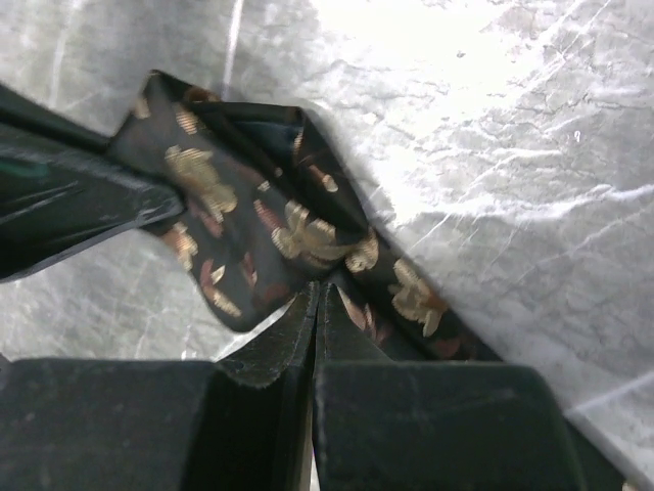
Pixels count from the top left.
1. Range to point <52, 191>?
about 15.0 cm
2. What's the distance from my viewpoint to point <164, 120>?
about 14.3 cm
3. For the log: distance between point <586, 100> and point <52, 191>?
about 18.3 cm
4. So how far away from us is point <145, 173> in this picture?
about 16.0 cm
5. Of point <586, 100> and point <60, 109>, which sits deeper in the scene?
point <60, 109>
